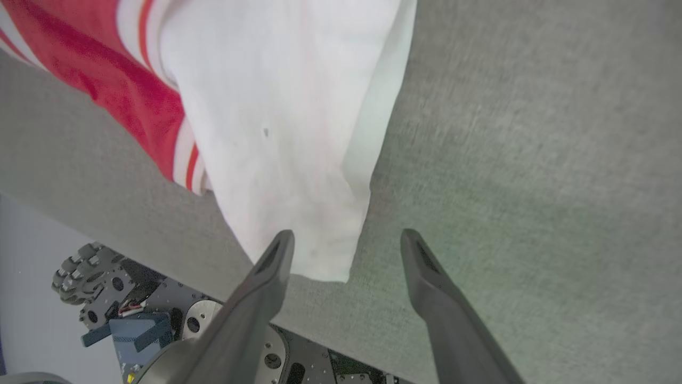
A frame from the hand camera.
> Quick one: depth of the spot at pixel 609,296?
Depth: 0.114 m.
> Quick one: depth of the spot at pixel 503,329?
Depth: 0.131 m.
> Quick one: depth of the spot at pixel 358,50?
Depth: 0.106 m.
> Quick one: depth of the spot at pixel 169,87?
Depth: 0.134 m.
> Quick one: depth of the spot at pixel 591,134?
Depth: 0.102 m.
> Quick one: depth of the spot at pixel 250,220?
Depth: 0.136 m.
